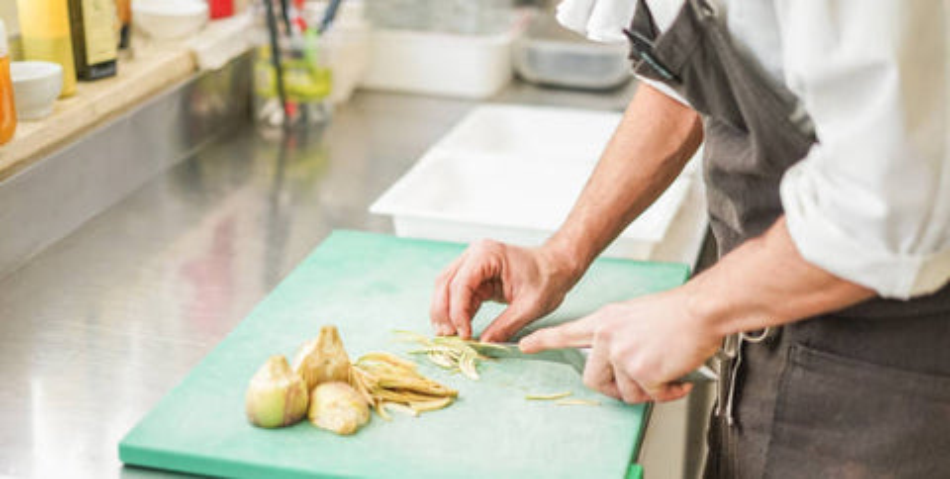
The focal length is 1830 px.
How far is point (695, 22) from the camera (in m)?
1.45
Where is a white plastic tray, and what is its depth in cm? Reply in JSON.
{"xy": [517, 181], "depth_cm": 211.4}
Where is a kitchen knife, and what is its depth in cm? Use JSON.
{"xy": [574, 359], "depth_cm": 159.0}
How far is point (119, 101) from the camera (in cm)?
209.5
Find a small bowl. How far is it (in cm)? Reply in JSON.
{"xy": [36, 88], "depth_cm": 188.4}
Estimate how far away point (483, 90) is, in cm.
267.4
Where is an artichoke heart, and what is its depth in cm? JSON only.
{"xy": [276, 394], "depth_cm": 145.0}
